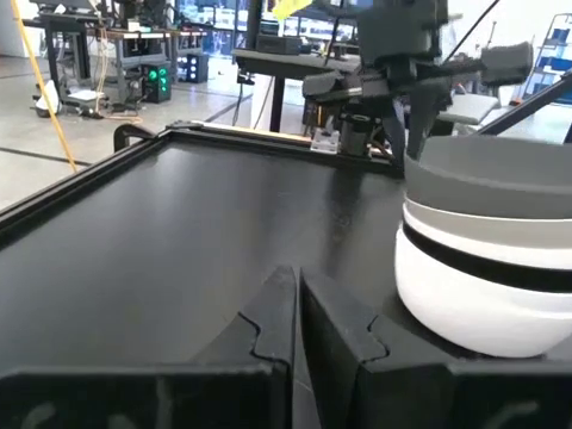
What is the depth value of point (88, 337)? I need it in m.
Approximately 0.294 metres
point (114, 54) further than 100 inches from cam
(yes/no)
Yes
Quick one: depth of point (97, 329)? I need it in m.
Approximately 0.302 metres
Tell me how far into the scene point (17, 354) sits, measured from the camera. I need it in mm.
Approximately 269 millimetres
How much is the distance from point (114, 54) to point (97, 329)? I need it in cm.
Approximately 533.6 centimetres
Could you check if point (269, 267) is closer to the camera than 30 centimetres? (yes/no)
No
